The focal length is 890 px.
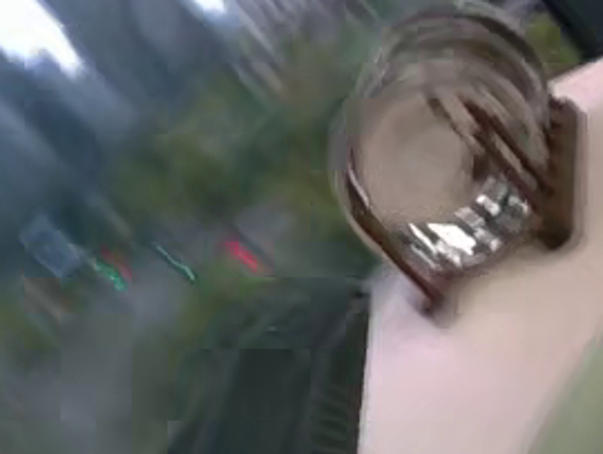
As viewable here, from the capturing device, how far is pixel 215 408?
0.244ft

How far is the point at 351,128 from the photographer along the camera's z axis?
1.812 ft

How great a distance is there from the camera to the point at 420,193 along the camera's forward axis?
555 mm

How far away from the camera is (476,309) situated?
482 mm

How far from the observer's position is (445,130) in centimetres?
54.7

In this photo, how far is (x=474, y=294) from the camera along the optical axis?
1.633 ft

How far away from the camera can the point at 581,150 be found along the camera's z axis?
1.736ft

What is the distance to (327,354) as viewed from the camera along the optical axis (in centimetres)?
8.0

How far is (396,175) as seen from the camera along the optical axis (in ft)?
1.827
